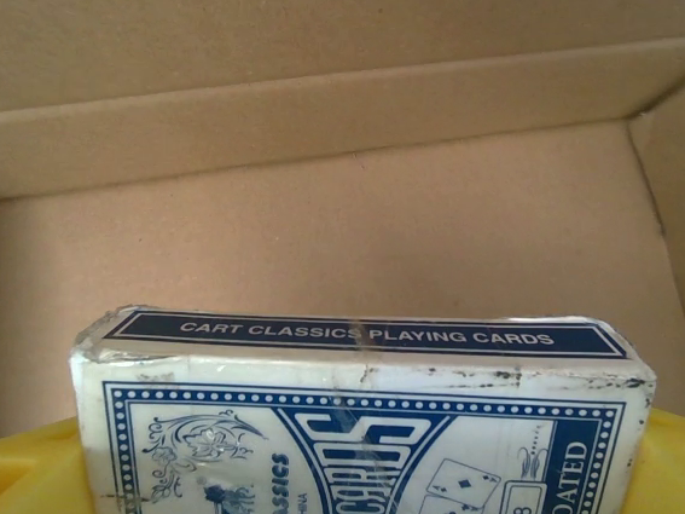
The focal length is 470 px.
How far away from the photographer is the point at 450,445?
7.4 cm

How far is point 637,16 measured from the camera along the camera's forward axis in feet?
0.444

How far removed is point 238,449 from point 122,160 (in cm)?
12.9

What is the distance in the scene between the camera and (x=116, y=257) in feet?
0.593

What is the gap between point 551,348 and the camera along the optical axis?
7.5cm

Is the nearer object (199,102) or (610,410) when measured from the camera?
(610,410)

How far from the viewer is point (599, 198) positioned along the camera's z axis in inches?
7.67

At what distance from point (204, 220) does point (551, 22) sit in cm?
13.6

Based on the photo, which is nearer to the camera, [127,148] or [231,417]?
[231,417]

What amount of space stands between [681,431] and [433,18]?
0.360 ft

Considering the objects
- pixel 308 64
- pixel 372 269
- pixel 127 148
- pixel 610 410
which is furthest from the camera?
pixel 372 269

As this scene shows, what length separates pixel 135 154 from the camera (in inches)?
6.52

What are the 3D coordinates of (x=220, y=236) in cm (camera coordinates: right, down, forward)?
(-4.7, -0.8, 18.4)

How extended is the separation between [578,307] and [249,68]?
151 millimetres

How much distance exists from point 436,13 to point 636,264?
0.135 meters

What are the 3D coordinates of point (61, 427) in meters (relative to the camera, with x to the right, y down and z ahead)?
(-0.050, 0.030, 0.084)

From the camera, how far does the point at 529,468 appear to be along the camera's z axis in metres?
0.075

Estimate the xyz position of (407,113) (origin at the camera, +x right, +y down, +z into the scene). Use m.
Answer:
(0.023, -0.052, 0.168)

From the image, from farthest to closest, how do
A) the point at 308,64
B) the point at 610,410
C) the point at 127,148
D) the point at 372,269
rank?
1. the point at 372,269
2. the point at 127,148
3. the point at 308,64
4. the point at 610,410

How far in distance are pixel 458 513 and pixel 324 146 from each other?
138 millimetres

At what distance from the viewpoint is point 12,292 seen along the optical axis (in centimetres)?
17.6

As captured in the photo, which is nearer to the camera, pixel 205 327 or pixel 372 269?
pixel 205 327

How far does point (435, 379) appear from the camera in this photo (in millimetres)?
70
